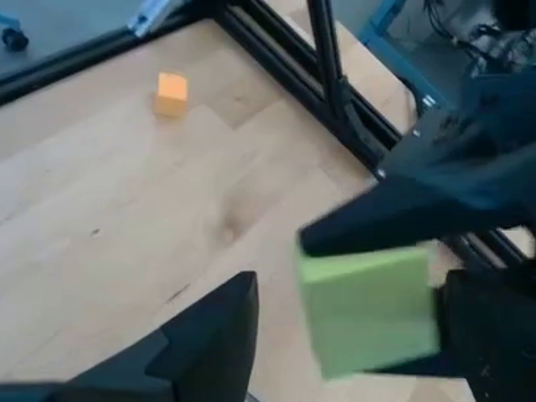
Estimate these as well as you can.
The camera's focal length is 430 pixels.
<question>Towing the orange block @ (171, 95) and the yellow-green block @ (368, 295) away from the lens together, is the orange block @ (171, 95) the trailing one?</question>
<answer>no</answer>
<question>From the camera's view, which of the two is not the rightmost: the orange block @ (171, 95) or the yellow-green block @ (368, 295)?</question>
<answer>the orange block</answer>
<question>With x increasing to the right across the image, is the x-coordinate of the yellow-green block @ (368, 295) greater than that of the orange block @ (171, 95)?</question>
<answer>yes</answer>
